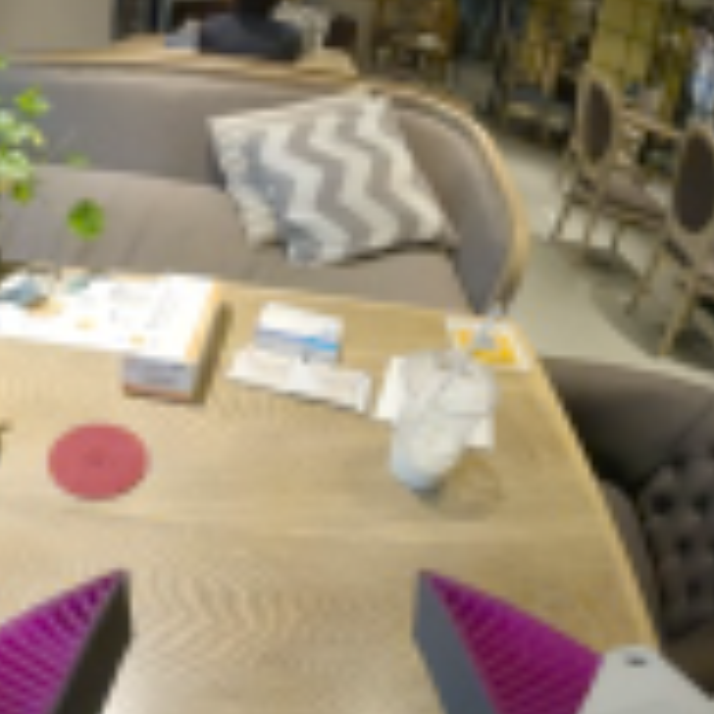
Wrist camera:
(1) Find the distance between the small red coaster at pixel column 99, row 463 and the camera.
Solution: 19.1 inches
(2) Which is closer to where the photo was taken from, the round wooden table at pixel column 229, row 621 or the white cup at pixel column 435, row 429?
Solution: The round wooden table
(3) Depth estimate for the patterned cushion at pixel column 319, row 181, please.
Solution: 52.7 inches
(4) Depth reading at point column 525, row 106?
Solution: 215.4 inches
(5) need distance the grey armchair at pixel column 689, row 497 to the white cup at pixel column 435, row 429
Solution: 24.6 inches
(6) Camera distance of point column 415, row 291?
Solution: 51.8 inches
(7) Are the camera and point column 696, row 346 separated by more than 41 inches? True or false?
Solution: True
